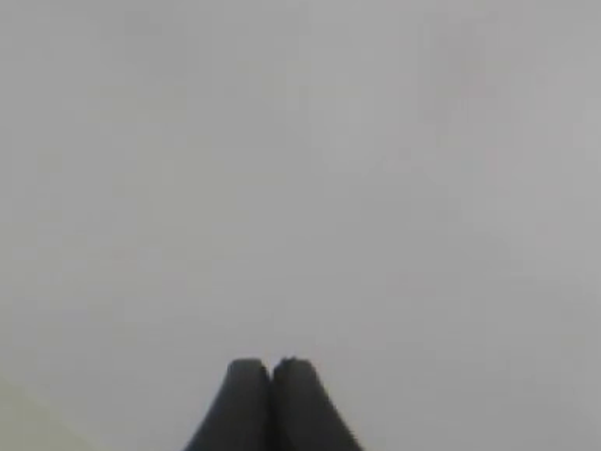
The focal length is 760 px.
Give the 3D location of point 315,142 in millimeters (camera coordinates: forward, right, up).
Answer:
(180, 3, 20)

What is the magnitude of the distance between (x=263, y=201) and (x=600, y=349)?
96 mm

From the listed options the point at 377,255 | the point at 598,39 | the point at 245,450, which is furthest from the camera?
the point at 598,39

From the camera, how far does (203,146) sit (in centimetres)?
17.0

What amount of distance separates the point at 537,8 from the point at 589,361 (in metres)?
0.092

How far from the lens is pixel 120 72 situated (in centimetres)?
16.5

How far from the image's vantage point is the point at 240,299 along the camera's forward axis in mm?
170

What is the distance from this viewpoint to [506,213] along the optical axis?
0.641 feet

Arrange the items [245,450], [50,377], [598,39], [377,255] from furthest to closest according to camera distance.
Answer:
[598,39], [377,255], [50,377], [245,450]

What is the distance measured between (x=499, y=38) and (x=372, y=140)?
46mm

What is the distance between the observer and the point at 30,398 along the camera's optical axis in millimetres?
153

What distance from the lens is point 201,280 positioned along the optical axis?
6.58 inches

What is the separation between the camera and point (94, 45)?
16.4 cm

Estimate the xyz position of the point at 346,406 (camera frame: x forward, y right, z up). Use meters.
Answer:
(0.176, 0.010, -0.041)

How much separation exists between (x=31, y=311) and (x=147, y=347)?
25 millimetres

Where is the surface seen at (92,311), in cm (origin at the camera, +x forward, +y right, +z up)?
(15.8, -4.3, -1.8)

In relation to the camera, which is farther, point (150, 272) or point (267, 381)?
point (150, 272)

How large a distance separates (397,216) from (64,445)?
9.0 cm

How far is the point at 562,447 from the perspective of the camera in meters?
0.195

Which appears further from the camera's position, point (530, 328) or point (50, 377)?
point (530, 328)

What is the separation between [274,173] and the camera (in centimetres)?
17.6

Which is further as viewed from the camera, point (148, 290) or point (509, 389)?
point (509, 389)

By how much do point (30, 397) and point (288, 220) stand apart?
67 mm
